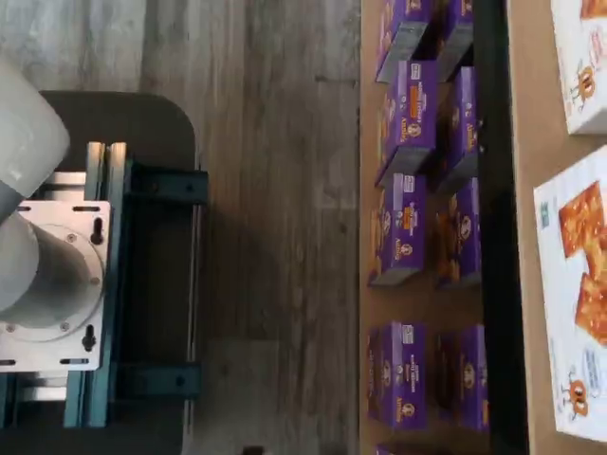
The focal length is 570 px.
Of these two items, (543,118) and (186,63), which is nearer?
(543,118)

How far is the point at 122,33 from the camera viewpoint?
3.786 feet

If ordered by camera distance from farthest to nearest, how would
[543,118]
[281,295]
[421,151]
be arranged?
[281,295]
[421,151]
[543,118]

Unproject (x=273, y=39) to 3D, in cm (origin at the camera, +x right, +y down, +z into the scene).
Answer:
(-7.8, -40.7, 117.8)

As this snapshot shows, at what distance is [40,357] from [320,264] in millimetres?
565

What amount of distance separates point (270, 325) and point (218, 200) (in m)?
0.259

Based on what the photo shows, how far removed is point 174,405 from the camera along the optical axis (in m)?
0.684

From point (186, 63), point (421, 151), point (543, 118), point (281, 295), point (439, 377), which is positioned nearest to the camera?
point (543, 118)

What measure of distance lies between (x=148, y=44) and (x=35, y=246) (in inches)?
29.91

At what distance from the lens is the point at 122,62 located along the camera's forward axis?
1142 mm

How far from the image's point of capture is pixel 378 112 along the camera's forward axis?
1.081 m

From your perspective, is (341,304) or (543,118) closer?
(543,118)

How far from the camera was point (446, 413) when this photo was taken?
2.968 feet

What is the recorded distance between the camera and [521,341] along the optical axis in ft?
1.147

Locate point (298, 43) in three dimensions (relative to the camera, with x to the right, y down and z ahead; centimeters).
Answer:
(-2.7, -40.0, 118.0)

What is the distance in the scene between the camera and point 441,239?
98.1 cm

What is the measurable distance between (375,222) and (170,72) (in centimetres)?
52.5

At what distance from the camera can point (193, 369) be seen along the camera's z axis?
0.674 metres

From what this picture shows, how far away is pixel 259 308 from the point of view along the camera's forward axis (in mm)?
1053

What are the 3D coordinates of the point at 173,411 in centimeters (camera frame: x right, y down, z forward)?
(-16.4, 20.6, 68.2)

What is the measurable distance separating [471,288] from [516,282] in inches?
26.41

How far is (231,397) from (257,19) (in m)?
0.753

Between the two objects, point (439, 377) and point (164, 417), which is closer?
point (164, 417)
